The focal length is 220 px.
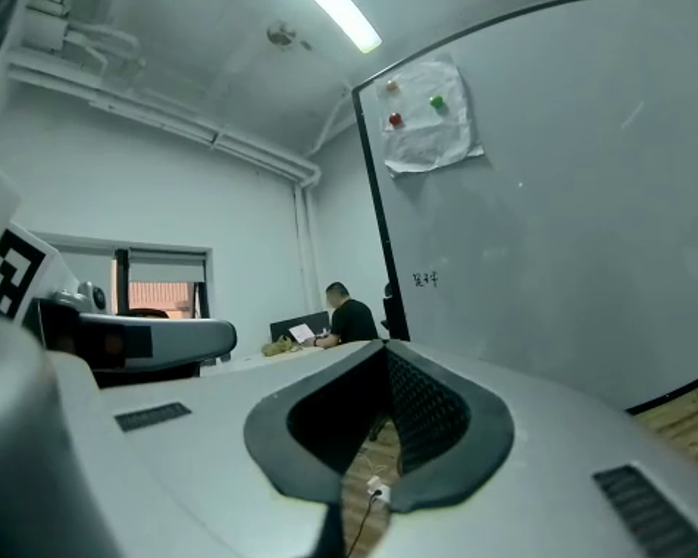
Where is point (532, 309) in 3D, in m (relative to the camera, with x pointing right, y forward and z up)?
(0.299, 0.297, -0.063)

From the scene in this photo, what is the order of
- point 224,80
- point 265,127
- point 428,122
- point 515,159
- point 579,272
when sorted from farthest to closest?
1. point 265,127
2. point 224,80
3. point 428,122
4. point 515,159
5. point 579,272

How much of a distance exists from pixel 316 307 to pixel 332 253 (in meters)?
0.739

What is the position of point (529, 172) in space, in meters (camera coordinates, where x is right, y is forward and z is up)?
(0.306, 0.270, 0.172)

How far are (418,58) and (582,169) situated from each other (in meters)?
0.448

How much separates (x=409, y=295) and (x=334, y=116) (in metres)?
2.812

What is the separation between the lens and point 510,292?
0.316 meters

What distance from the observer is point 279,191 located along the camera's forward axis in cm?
282.7

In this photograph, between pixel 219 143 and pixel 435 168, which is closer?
pixel 435 168

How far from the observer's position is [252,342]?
229.6 centimetres

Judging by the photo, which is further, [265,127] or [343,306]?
[265,127]

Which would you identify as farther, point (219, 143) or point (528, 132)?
point (219, 143)

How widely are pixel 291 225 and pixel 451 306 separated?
2.805 m

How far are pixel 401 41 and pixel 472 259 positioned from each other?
2653mm

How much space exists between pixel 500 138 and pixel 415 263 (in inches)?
11.43

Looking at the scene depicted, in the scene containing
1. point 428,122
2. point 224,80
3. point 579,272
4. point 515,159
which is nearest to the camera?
point 579,272

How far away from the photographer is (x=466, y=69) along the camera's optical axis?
0.964 ft

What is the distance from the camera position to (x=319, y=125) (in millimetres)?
2664

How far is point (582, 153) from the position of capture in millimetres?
207

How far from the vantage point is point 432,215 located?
38.2cm

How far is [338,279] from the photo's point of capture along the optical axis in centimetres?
286.4

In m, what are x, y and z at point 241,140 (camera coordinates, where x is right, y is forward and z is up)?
(-1.232, 2.051, 1.452)

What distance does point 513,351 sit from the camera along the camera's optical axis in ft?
1.052
